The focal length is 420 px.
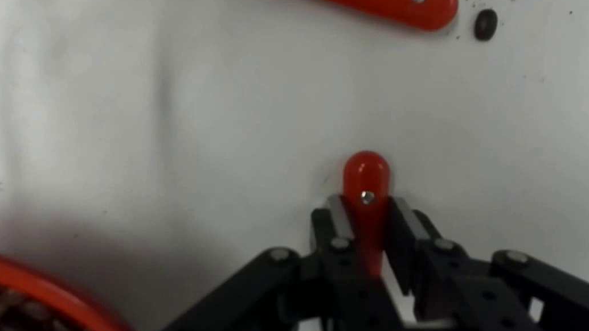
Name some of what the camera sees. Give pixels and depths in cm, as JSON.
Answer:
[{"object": "spoon", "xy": [367, 173], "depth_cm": 16.1}]

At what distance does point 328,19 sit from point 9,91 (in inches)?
4.53

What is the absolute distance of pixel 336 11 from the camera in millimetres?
155

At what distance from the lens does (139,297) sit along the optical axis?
0.17m

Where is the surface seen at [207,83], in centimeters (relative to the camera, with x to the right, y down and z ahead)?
(-3.2, -3.0, 15.3)

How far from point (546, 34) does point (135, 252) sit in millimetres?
184

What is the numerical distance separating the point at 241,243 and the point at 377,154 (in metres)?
0.07

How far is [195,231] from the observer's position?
0.540ft

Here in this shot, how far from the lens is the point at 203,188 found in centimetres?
16.1

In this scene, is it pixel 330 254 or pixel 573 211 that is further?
pixel 573 211

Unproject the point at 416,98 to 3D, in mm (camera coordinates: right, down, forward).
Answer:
(48, -27, 167)

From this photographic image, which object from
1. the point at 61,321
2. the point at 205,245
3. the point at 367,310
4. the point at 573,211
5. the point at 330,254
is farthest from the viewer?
the point at 573,211

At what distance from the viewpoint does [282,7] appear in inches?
5.98

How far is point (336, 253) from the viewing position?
123mm

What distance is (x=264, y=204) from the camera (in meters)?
0.17

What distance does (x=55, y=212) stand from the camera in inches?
6.11

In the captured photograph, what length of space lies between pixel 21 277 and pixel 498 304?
13.9cm

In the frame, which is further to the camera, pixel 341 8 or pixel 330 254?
pixel 341 8
